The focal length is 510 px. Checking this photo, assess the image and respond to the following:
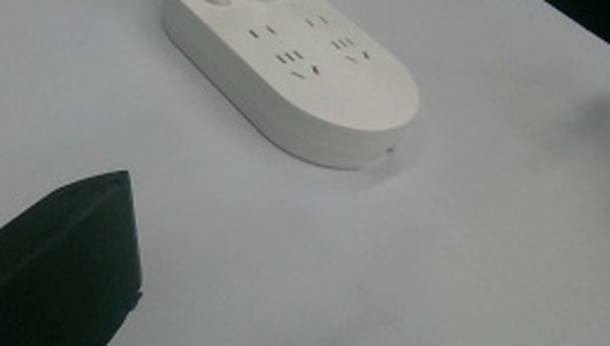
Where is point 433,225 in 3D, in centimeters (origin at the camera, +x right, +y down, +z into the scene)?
(6.8, 2.8, 26.5)

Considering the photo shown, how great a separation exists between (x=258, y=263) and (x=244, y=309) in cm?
2.3

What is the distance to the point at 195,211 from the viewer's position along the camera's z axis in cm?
22.5

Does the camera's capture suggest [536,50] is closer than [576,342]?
No

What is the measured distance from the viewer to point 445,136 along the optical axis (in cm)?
32.4

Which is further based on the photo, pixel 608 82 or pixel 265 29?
pixel 608 82

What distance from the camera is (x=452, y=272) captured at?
9.66 inches

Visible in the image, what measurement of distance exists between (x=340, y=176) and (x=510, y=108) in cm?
18.4

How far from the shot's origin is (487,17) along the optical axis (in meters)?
0.49

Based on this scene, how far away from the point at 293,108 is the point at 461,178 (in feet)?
0.38

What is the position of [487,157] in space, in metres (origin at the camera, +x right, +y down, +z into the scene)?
(0.119, -0.010, 0.323)

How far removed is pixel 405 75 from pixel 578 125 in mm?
187

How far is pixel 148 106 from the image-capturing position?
26.0 cm

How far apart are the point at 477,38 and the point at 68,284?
17.54 inches

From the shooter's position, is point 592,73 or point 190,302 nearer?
point 190,302

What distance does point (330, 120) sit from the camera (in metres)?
0.25

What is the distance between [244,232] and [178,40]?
0.13m

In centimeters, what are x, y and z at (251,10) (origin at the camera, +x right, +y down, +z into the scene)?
(-3.1, -9.6, 29.7)

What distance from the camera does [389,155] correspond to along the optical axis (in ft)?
0.96

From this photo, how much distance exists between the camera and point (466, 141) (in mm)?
328

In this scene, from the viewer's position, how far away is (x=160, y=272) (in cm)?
20.1

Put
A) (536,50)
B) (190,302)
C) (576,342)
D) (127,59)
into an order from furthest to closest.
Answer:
1. (536,50)
2. (127,59)
3. (576,342)
4. (190,302)

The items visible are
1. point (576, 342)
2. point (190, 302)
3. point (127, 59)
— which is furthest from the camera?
point (127, 59)
